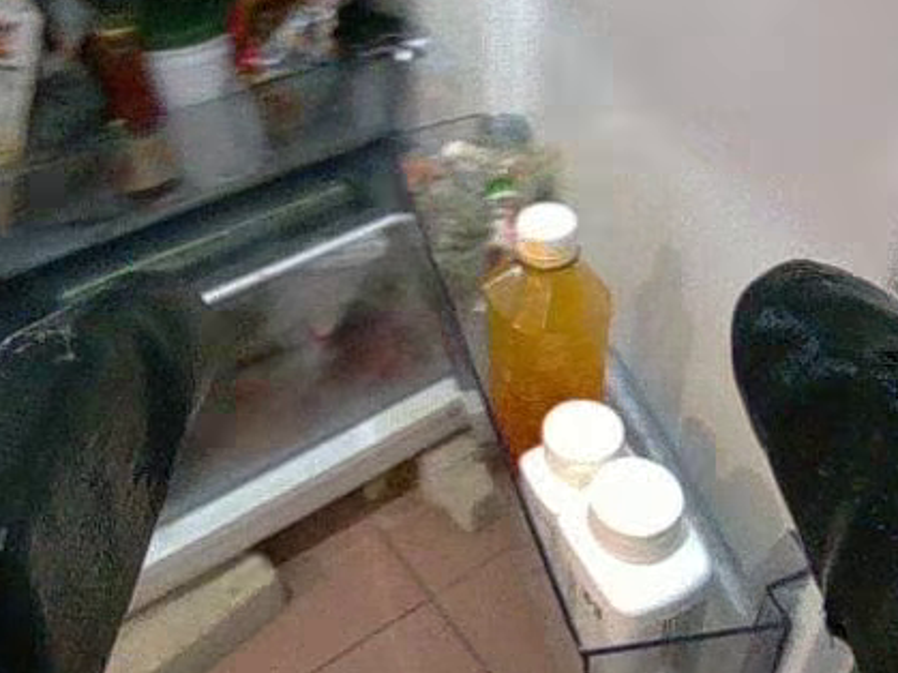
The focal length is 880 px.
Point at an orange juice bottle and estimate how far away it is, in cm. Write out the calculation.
Location: (547, 324)
Edge pixels: (487, 333), (609, 327)
Size in the image = √((609 - 487)² + (333 - 327)²) = 122 px
Physical size ≈ 6.4 cm
Distance from the camera = focal length · physical size / size in the image = 880 · 6.4 / 122 = 46.2 cm
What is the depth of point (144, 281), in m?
0.092
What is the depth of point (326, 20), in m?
0.778
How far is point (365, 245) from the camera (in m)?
0.775
